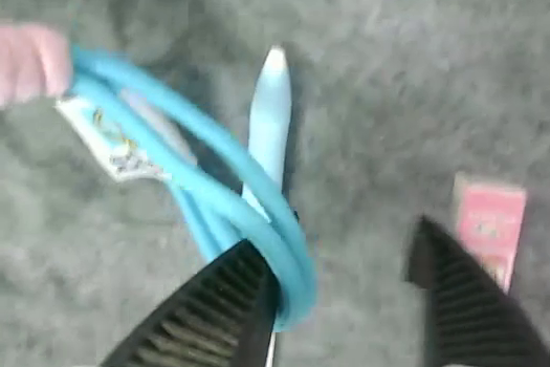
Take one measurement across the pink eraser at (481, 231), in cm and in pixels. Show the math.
Physical span ≈ 1.7 cm
Edges: (454, 226), (519, 238)
Apparent span = √((519 − 454)² + (238 − 226)²) = 66 px
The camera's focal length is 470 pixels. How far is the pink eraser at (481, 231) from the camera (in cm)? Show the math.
Distance = focal length × physical span / apparent span = 470 × 1.7 / 66 = 12.1 cm
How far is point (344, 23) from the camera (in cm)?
13.2
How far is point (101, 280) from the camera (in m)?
0.148
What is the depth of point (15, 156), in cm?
14.0
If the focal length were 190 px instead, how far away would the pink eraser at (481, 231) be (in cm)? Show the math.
Distance = focal length × physical span / apparent span = 190 × 1.7 / 66 = 4.9 cm
